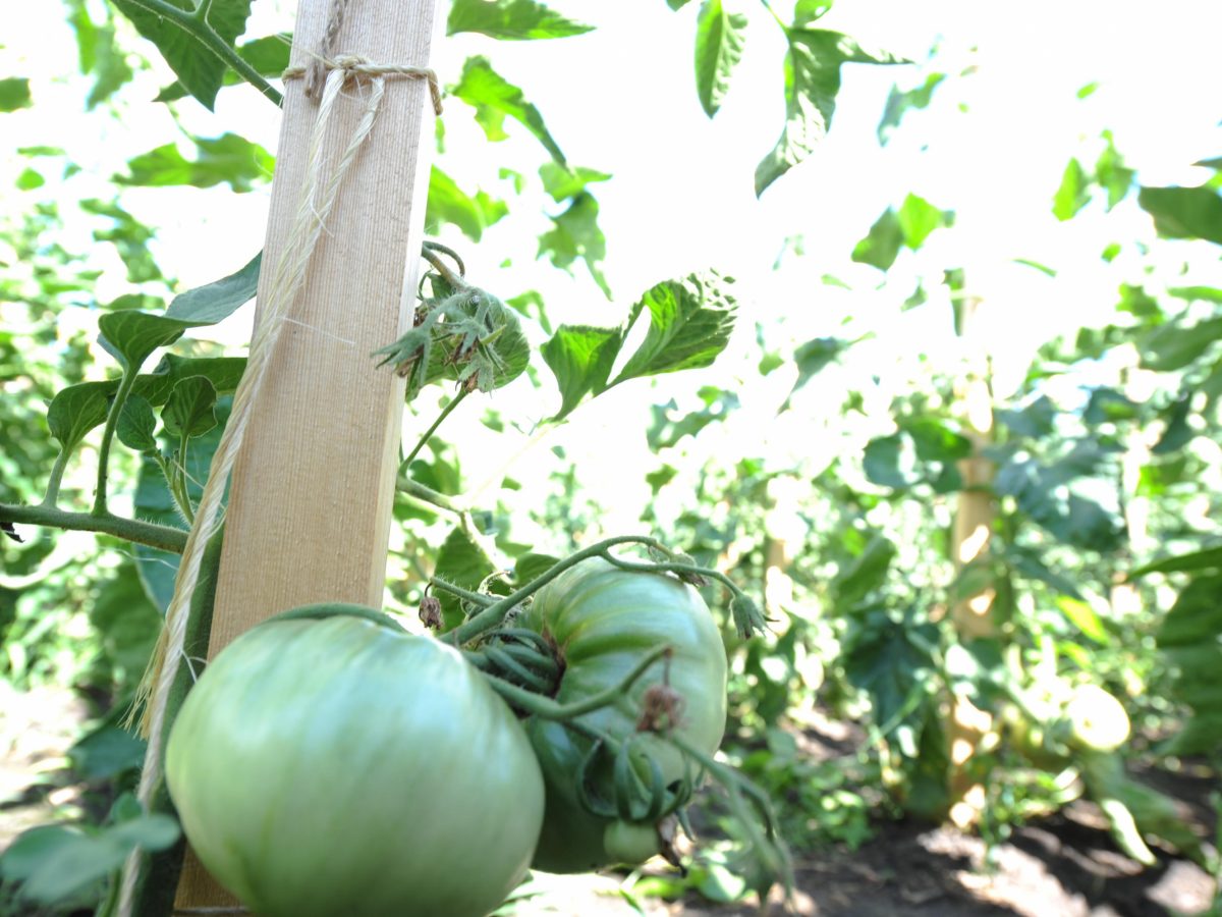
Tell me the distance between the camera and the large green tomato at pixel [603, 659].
About 0.318 metres
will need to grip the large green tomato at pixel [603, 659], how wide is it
About 0.082 metres
